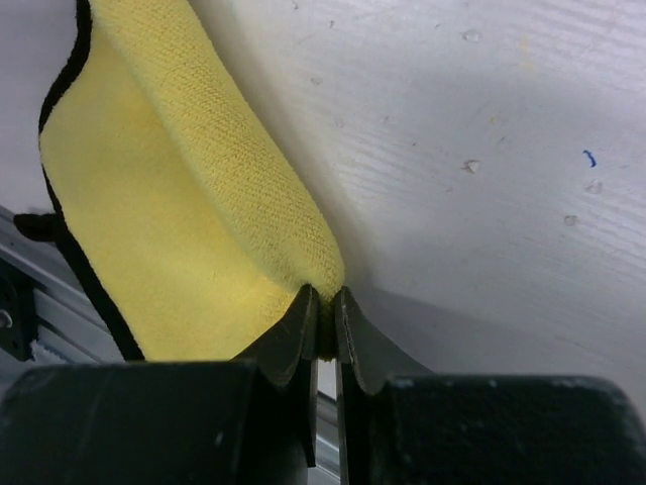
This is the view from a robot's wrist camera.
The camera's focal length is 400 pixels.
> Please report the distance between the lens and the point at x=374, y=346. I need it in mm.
about 90 mm
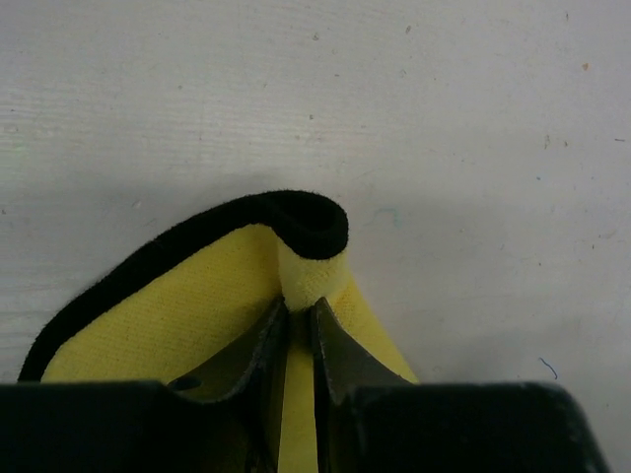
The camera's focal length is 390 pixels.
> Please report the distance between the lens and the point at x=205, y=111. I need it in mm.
about 140 mm
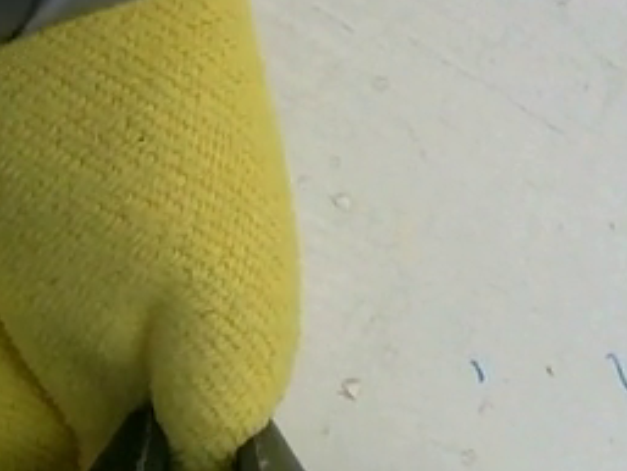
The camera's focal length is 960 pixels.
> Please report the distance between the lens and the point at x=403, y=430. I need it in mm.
about 191 mm
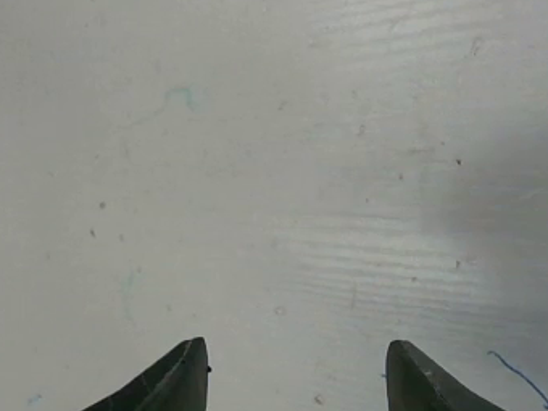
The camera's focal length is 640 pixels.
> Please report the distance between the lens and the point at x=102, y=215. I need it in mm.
about 275 mm
